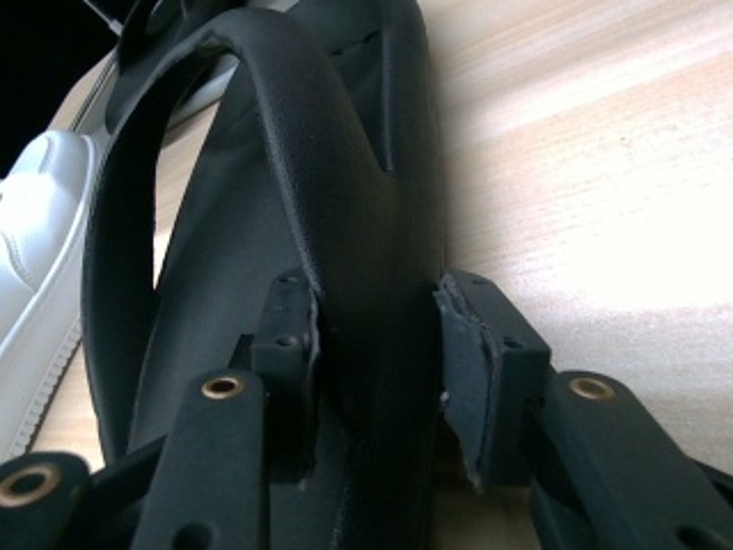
**Question:** Let me know the depth of pixel (x=376, y=241). A rough figure will do.
**Answer:** 97 mm.

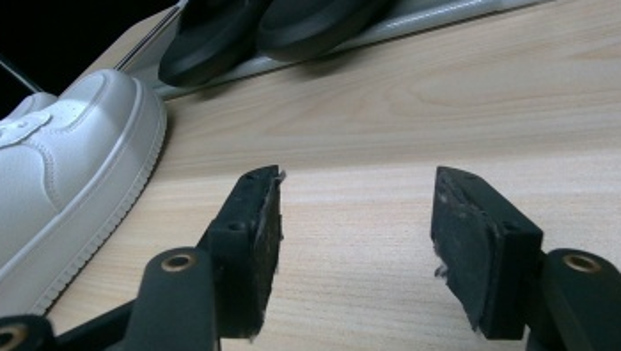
**Question:** Let me know the depth of pixel (x=426, y=343). A rough figure will do.
**Answer:** 112 mm.

